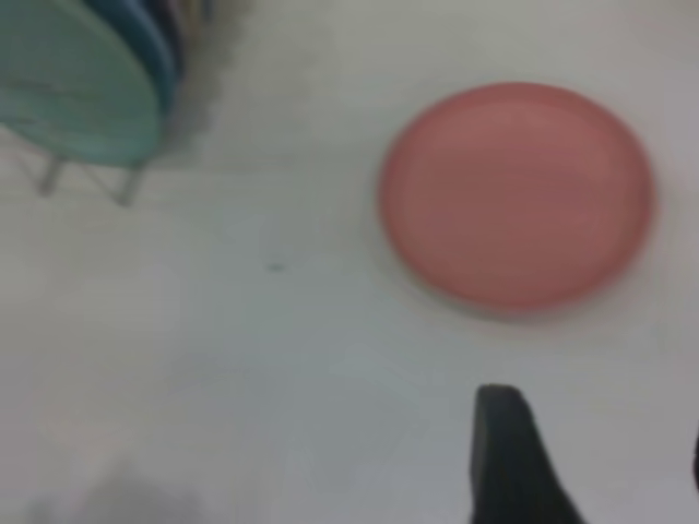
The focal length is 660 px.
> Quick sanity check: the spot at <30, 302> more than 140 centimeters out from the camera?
no
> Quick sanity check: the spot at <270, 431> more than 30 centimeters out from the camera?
yes
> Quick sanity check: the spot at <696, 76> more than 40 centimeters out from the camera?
yes
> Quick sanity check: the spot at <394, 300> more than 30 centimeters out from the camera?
yes
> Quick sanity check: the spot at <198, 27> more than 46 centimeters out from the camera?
yes
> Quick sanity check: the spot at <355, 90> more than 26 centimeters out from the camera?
yes
